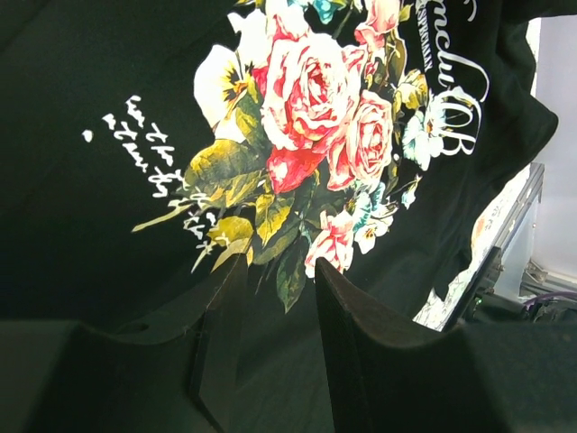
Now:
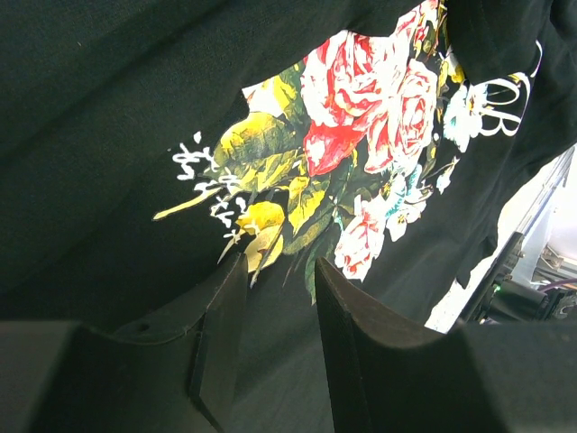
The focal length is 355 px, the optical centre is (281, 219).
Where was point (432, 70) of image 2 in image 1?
[385, 99]
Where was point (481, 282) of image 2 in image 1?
[463, 295]
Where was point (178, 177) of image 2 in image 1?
[153, 195]
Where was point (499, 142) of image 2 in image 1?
[460, 161]
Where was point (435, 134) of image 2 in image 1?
[395, 155]
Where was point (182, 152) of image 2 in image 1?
[156, 173]
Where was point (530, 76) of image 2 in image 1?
[480, 101]
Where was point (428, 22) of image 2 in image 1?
[377, 58]
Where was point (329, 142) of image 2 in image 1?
[291, 163]
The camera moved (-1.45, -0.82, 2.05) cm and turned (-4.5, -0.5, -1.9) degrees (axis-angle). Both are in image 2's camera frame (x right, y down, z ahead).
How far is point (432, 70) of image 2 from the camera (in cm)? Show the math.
Same point in image 1: (385, 99)
Lens distortion: small
With the camera's turn undone = (385, 99) rotated by (4.5, 0.5, 1.9) degrees = (396, 70)
Shift in x = 396 - 432 = -36 px
Pixels from centre = 396 - 281 = 115 px
Depth = (focal length * move right - pixels from centre * move ahead) / shift = (355 * (-1.45) - 115 * 2.05) / (-36) = (-514.75 - 235.75) / (-36) = -750.5 / (-36) = 20.8 cm
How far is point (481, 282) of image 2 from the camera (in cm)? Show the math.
Same point in image 1: (463, 295)
Lens distortion: small
With the camera's turn undone = (463, 295) rotated by (4.5, 0.5, 1.9) degrees = (462, 272)
Shift in x = 462 - 481 = -19 px
Pixels from centre = 462 - 281 = 181 px
Depth = (focal length * move right - pixels from centre * move ahead) / shift = (355 * (-1.45) - 181 * 2.05) / (-19) = (-514.75 - 371.05) / (-19) = -885.8 / (-19) = 46.6 cm
